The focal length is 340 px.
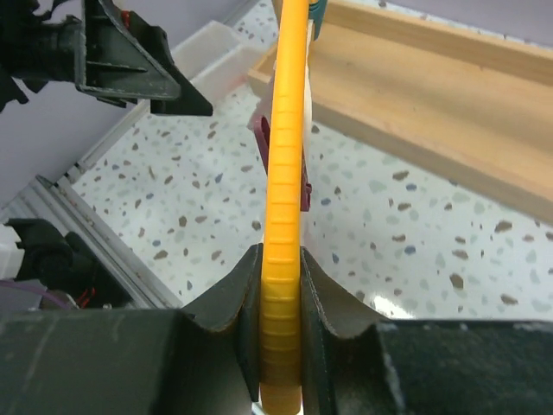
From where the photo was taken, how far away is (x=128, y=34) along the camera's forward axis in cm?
28.6

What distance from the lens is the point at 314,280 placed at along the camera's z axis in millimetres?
101

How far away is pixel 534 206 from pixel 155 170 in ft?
2.03

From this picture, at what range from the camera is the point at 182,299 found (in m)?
0.53

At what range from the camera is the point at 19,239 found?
1.474 ft

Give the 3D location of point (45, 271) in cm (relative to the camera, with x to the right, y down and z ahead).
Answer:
(-33.5, 8.3, 47.3)

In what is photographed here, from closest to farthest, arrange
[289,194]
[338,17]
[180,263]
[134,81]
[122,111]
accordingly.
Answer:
[289,194], [134,81], [180,263], [338,17], [122,111]

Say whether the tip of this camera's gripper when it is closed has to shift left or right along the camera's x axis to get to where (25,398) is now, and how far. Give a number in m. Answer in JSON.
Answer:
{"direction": "left", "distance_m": 0.021}

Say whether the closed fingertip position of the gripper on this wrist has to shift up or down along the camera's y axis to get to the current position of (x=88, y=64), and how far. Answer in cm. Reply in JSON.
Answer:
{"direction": "up", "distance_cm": 14.4}

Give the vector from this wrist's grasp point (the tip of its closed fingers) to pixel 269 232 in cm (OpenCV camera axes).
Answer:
(-0.3, -1.2, -4.5)

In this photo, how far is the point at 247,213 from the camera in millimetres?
566

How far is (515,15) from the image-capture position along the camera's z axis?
56.4 cm

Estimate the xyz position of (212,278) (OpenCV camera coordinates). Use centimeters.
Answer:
(-11.0, 10.3, 53.2)

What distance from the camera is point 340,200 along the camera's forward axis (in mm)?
537

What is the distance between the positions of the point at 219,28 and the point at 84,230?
47.9 cm

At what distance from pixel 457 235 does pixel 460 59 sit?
32.6 cm

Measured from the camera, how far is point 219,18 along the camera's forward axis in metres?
0.85

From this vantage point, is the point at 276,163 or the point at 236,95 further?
the point at 236,95

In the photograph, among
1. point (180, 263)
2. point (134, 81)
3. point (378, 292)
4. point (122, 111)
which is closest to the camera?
point (134, 81)

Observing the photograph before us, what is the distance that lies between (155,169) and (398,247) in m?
0.47

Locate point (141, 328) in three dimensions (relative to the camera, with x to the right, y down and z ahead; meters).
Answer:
(-0.014, 0.011, 0.033)

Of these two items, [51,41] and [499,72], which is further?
[499,72]

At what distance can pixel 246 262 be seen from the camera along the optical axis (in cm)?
12.0

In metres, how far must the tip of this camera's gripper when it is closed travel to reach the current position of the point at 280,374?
0.06

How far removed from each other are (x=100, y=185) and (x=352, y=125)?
0.50m

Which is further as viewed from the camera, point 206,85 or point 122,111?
point 122,111

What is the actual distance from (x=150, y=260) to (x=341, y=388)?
575mm
